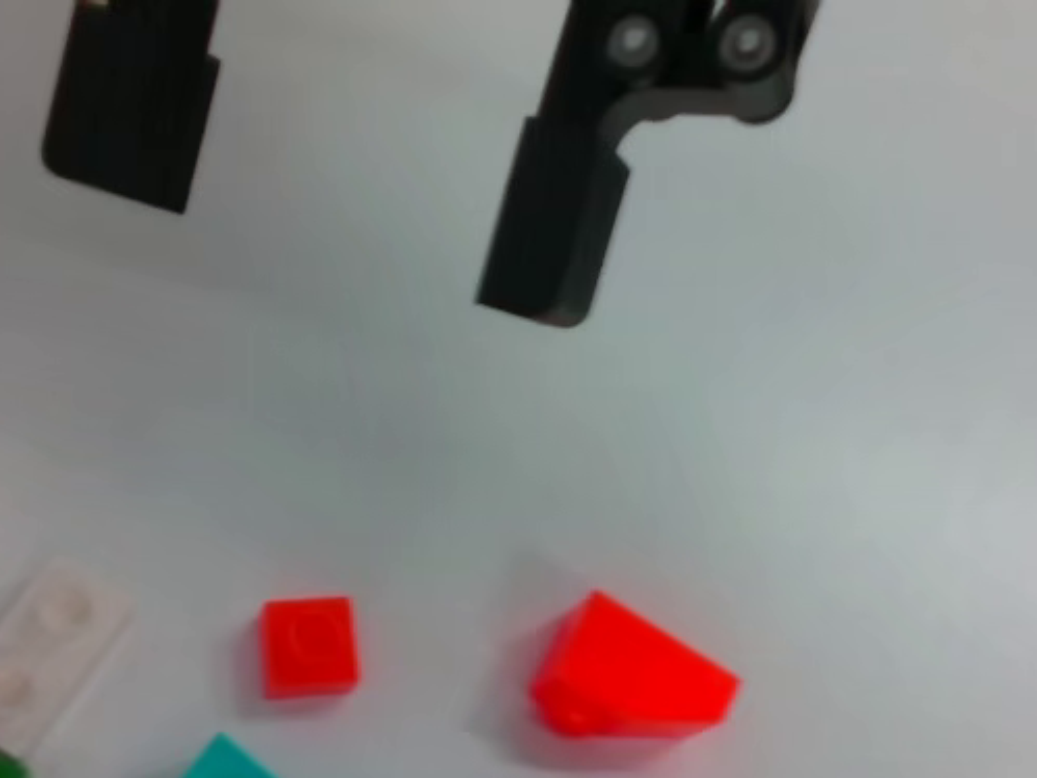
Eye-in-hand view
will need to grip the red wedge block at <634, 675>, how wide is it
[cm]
roughly 3.1 cm
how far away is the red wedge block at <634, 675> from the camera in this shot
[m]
roughly 0.229 m
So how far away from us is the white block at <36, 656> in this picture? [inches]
roughly 8.4 in
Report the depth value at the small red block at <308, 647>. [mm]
roughly 222 mm
